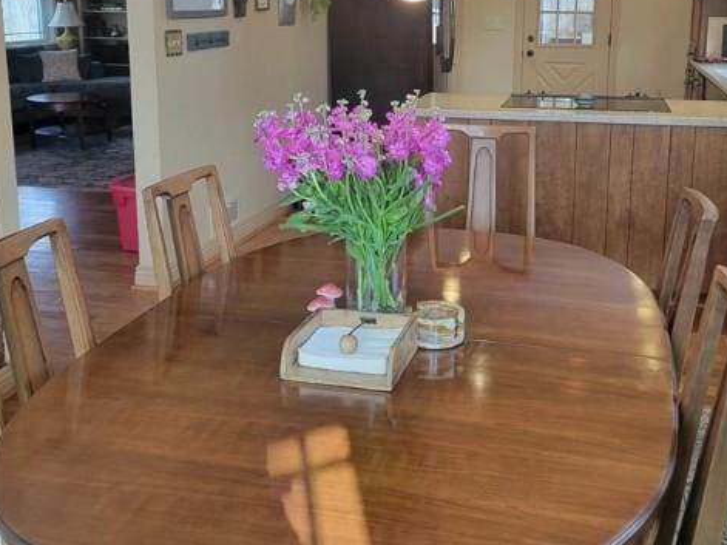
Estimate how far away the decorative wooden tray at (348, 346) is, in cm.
156.2
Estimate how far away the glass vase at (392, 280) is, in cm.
172.2
